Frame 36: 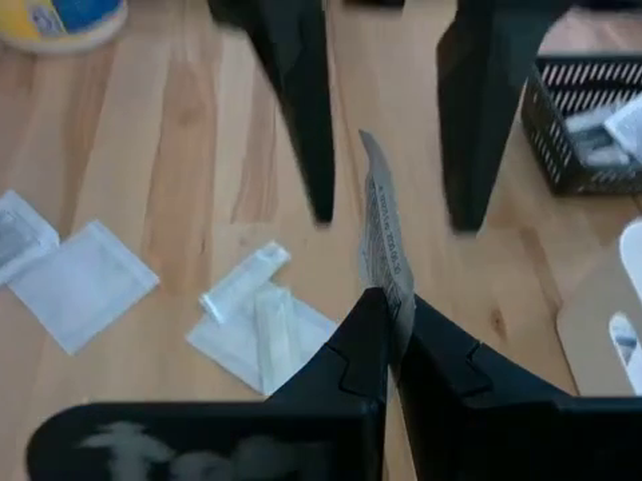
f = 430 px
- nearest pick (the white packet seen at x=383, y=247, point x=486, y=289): the white packet seen at x=383, y=247
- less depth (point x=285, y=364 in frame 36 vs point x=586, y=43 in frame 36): point x=285, y=364 in frame 36
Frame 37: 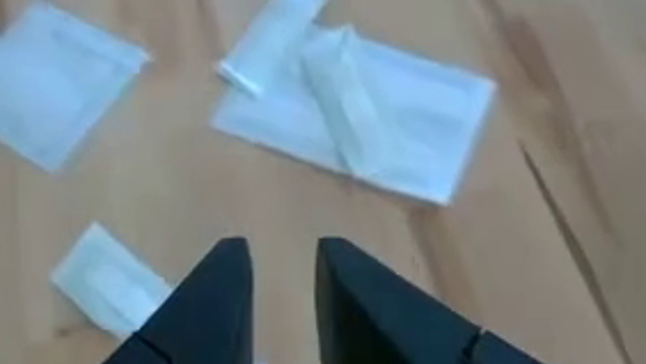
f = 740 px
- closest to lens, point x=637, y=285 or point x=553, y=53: point x=637, y=285
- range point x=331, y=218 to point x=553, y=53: 10cm
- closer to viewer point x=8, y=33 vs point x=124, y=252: point x=124, y=252
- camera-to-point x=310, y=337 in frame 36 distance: 25cm
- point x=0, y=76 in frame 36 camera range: 36cm
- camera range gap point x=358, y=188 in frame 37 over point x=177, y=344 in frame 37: 18cm
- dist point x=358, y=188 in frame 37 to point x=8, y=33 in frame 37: 16cm
